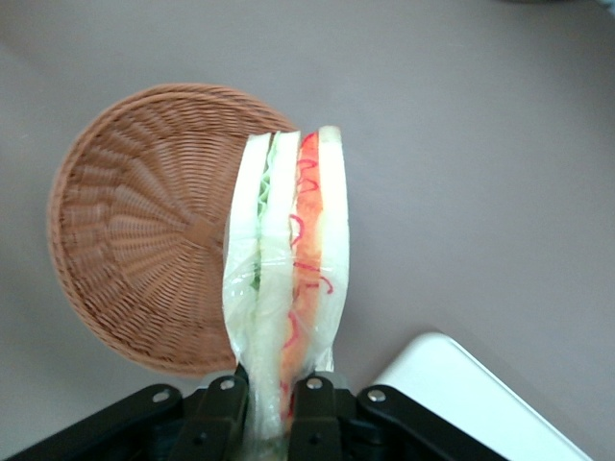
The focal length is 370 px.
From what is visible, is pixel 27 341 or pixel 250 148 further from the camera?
pixel 27 341

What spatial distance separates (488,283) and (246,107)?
1.053 feet

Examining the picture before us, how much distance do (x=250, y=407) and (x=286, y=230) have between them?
66 mm

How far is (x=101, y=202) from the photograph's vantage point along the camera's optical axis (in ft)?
1.318

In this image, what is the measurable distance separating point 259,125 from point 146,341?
256 mm

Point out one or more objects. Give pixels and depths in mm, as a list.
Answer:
- empty basket [135, 230]: 409 mm
- sandwich [286, 259]: 146 mm
- tray [480, 403]: 429 mm

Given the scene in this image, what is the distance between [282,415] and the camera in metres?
0.124

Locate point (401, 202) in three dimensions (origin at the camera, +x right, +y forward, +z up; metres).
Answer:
(0.100, 0.411, 0.037)

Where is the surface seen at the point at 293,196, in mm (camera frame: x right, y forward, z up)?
(-7, 160, 17)

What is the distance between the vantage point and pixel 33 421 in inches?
17.58

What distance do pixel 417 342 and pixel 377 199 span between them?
16.9 cm

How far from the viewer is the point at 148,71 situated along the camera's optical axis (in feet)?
1.330

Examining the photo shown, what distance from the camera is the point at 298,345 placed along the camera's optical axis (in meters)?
0.136

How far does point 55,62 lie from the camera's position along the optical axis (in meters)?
0.407

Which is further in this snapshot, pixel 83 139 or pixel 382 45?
pixel 382 45

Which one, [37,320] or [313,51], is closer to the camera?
[313,51]

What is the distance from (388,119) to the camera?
0.403 metres

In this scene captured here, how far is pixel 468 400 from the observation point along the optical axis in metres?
0.429
